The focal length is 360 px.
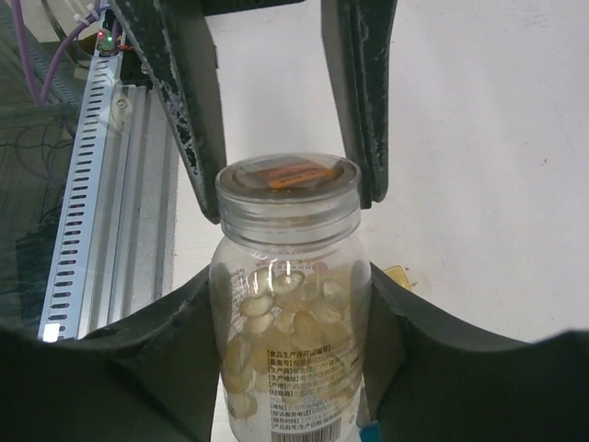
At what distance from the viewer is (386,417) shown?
97 mm

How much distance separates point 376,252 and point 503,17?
1.283 ft

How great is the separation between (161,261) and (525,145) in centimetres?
41.9

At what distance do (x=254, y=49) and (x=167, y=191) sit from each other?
0.226m

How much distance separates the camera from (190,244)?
366 millimetres

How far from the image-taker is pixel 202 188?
0.314 feet

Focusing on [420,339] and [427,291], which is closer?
[420,339]

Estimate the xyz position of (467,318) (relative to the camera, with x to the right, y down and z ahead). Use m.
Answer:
(0.161, 0.088, 0.332)

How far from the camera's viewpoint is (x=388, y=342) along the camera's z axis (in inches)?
3.70

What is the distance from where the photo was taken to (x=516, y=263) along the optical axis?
1.152ft

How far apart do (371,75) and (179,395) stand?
0.088 metres

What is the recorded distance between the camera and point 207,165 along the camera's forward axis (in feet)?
0.308

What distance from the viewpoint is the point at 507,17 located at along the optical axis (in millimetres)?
483

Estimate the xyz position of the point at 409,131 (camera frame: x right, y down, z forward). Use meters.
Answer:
(0.131, -0.107, 0.413)

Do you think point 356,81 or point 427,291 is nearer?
point 356,81

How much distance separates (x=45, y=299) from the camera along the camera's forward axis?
1.162ft

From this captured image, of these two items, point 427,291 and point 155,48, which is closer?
point 155,48
